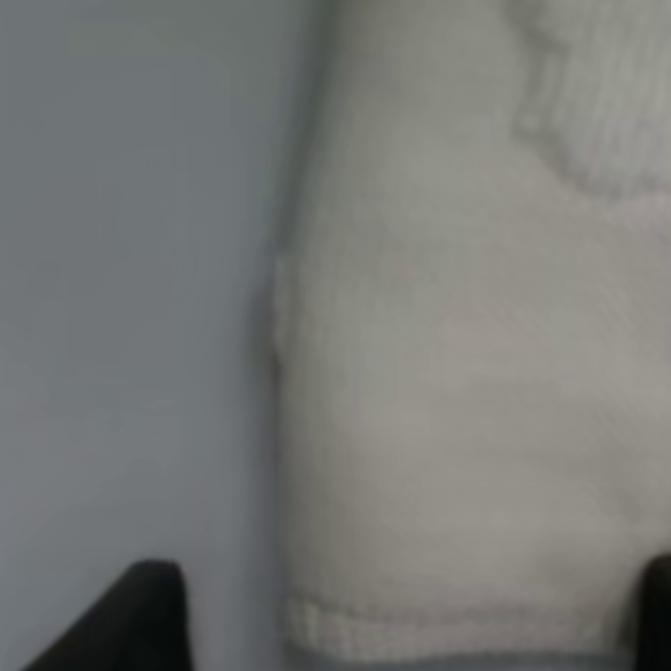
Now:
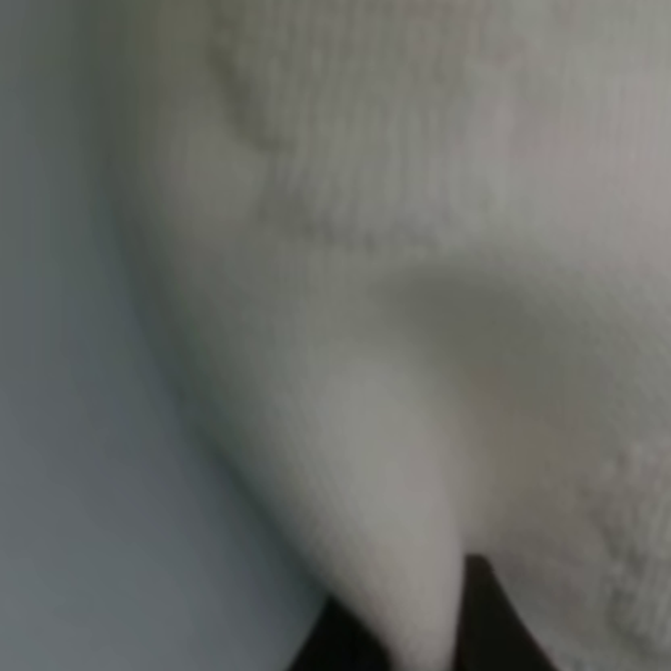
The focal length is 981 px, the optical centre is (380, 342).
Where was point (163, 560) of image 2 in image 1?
[184, 350]
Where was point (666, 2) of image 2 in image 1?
out of view
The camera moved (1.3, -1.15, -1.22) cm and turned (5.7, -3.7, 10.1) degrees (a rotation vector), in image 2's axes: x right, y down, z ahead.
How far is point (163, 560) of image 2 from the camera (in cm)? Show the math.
In image 1: (184, 350)
Lens distortion: small
Corrected for the turn = (184, 350) rotated by (-5.7, 3.7, -10.1) degrees = (261, 476)
Parallax in x = 261 - 163 = 98 px
Pixels from centre = 261 - 380 = -119 px
Depth = (focal length * move right - pixels from centre * move ahead) / parallax = (981 * 1.3 - (-119) * (-1.22)) / 98 = (1275.3 - 145.18) / 98 = 1130.12 / 98 = 11.5 cm
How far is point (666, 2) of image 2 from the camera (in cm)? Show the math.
In image 1: out of view, so can't triangulate
Estimated depth ≈ 11.0 cm
